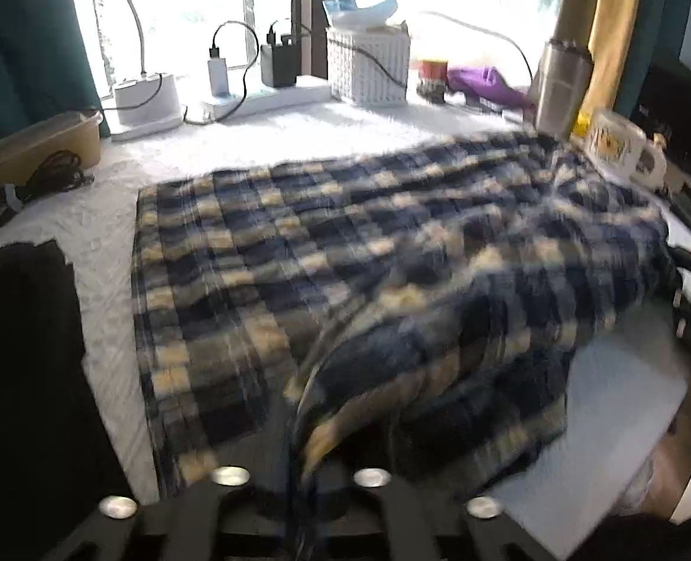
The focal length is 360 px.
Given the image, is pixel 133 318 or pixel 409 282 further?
pixel 133 318

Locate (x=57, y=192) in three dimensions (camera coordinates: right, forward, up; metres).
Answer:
(-0.288, 0.275, 0.099)

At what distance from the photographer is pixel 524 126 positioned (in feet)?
1.58

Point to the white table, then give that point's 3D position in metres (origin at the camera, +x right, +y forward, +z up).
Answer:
(102, 219), at (-0.196, 0.245, 0.055)

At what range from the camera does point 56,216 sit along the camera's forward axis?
246 millimetres

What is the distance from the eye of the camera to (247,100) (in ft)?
1.38

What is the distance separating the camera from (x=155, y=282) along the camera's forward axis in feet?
0.63

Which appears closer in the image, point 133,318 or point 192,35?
point 133,318

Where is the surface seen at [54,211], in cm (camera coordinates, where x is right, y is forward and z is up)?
(-26.5, 25.1, 7.2)

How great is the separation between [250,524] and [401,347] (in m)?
0.07

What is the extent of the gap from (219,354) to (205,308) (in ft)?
0.10

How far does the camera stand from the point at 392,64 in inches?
17.17

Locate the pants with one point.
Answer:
(362, 278)

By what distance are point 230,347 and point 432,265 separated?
103 millimetres

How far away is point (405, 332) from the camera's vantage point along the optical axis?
12.2cm

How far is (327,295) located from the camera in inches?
7.76

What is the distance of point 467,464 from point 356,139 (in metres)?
0.34

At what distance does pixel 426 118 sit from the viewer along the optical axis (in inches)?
17.79

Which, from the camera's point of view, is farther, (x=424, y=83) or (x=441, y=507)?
(x=424, y=83)
